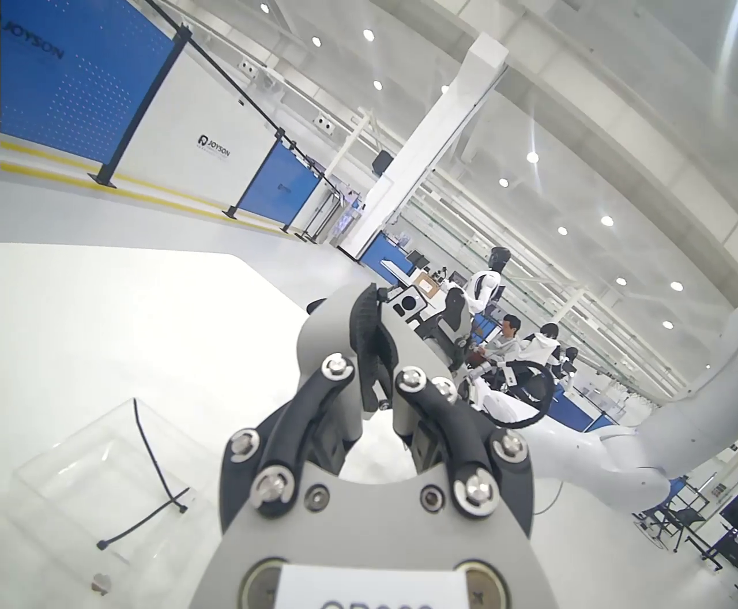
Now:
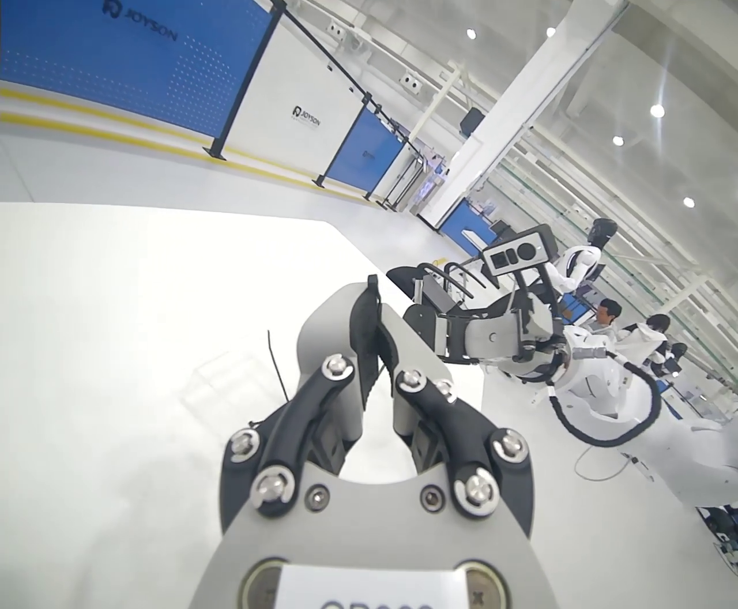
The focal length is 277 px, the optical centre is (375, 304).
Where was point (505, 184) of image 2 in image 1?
[416, 219]
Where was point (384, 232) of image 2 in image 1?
[305, 264]
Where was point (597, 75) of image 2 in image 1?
[484, 126]
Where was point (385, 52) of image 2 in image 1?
[298, 93]
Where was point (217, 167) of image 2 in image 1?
[107, 196]
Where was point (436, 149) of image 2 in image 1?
[352, 186]
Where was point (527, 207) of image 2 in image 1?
[436, 239]
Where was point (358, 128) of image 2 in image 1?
[272, 161]
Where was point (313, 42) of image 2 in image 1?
[221, 75]
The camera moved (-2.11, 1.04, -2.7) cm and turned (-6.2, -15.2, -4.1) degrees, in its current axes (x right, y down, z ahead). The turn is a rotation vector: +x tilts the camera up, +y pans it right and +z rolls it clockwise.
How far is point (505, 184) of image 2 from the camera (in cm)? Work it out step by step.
Same point in image 1: (416, 219)
Lens distortion: small
Without the rotation = (416, 219) rotated by (6.2, 15.2, 4.1) degrees = (508, 182)
Shift in x = 508 - 505 = 3 px, too small to triangulate
Depth ~ 541.7 cm
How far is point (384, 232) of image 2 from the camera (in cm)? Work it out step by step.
Same point in image 1: (305, 264)
Lens distortion: small
Without the rotation = (305, 264) rotated by (6.2, 15.2, 4.1) degrees = (383, 232)
Shift in x = 383 - 384 = -1 px, too small to triangulate
Depth ~ 376.6 cm
